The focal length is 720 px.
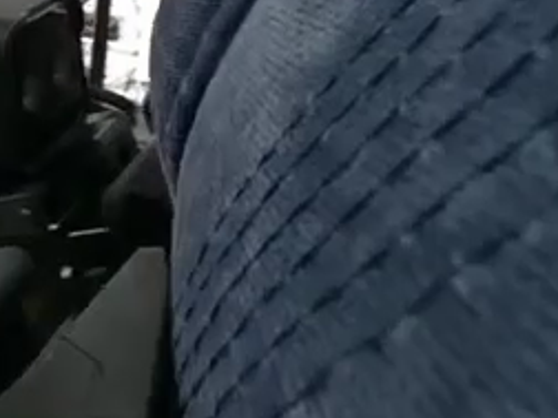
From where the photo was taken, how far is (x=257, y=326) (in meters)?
0.068

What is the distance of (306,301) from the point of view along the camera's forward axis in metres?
0.064

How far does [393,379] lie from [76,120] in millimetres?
178

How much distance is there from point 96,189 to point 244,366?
15.6 cm

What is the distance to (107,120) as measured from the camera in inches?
8.99

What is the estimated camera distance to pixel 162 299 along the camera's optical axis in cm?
8.6

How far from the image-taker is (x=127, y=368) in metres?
0.068

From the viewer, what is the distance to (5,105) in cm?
19.1

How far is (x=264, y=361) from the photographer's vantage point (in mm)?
67

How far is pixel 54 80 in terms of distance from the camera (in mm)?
203

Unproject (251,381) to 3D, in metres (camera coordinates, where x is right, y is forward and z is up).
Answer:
(-0.003, 0.068, -0.016)

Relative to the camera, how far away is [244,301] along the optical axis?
7.0 cm

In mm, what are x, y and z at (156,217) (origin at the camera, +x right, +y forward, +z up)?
(-34, 196, -2)

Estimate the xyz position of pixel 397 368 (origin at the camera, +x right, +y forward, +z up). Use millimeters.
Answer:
(8, 56, -12)
